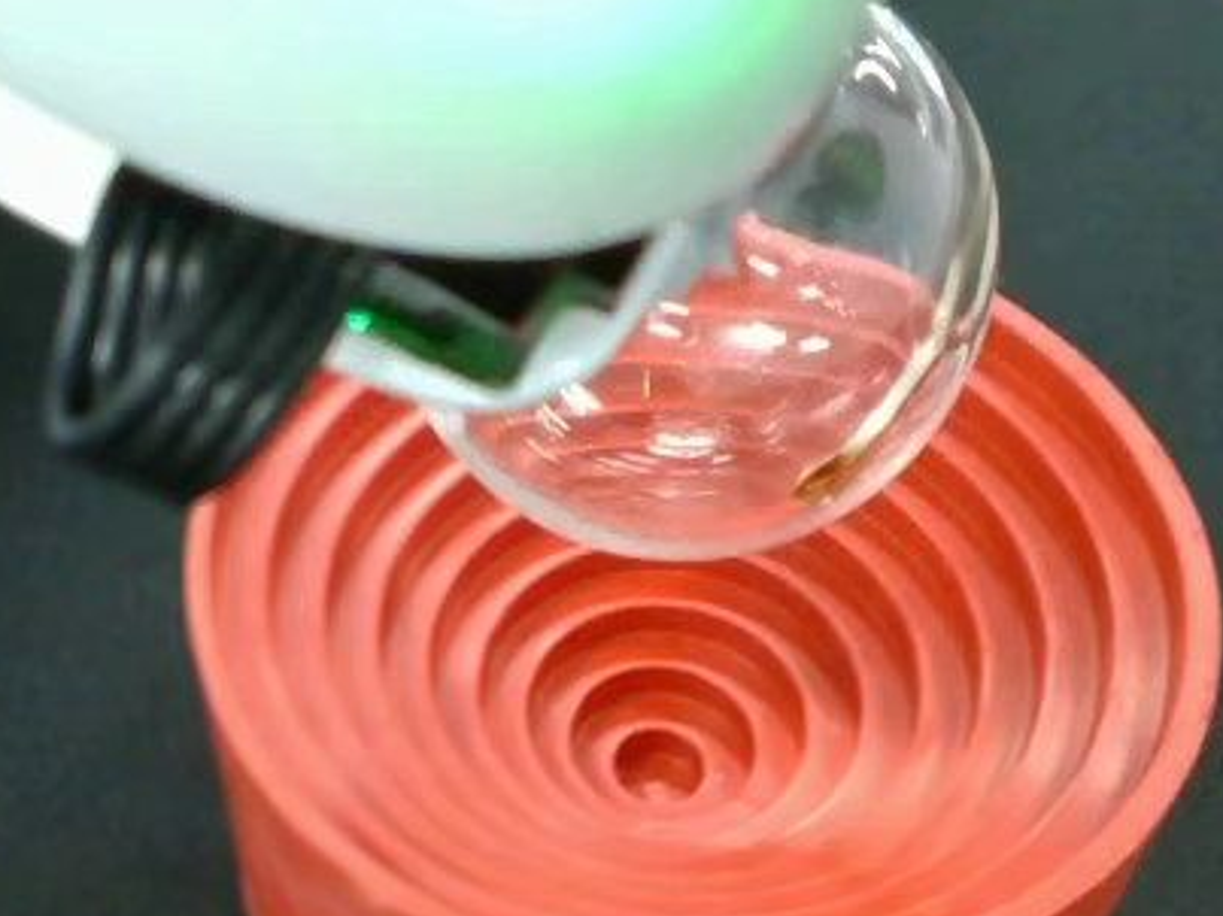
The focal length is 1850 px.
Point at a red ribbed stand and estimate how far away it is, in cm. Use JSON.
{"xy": [687, 890], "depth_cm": 16.6}
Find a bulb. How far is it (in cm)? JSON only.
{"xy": [775, 392], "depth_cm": 14.6}
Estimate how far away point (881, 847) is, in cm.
17.0
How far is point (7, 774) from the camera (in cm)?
21.3
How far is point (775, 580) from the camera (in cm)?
19.8
